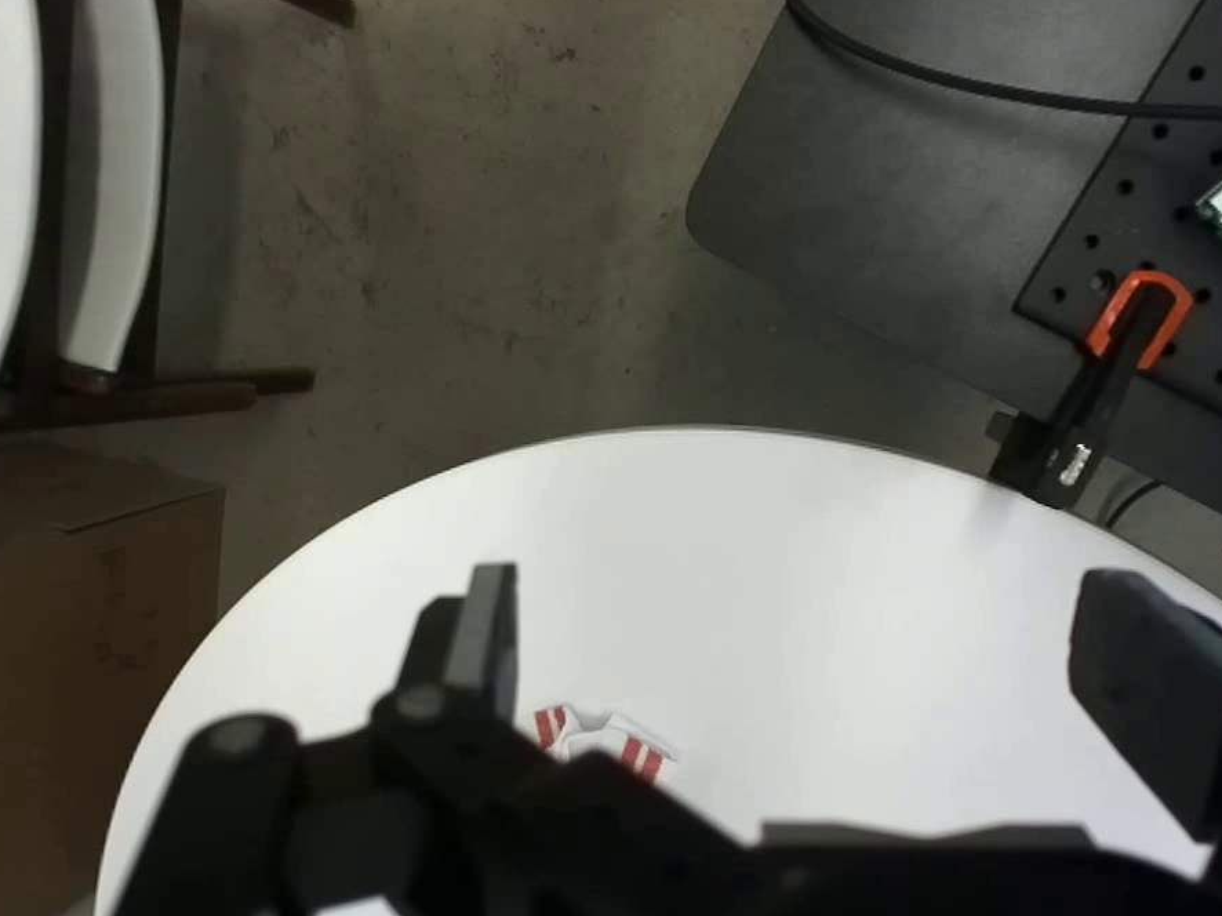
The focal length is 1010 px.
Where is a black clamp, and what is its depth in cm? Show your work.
Location: (1055, 454)
Endpoints: (1026, 496), (1155, 272)
Size in pixels = sqrt((1155 - 1026)^2 + (496 - 272)^2) = 258 px
Physical size: about 11.9 cm
Distance from the camera = focal length * physical size / size in pixels = 1010 * 11.9 / 258 = 46.6 cm
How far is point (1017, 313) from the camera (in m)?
0.510
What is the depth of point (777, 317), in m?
1.471
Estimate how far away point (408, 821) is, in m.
0.112
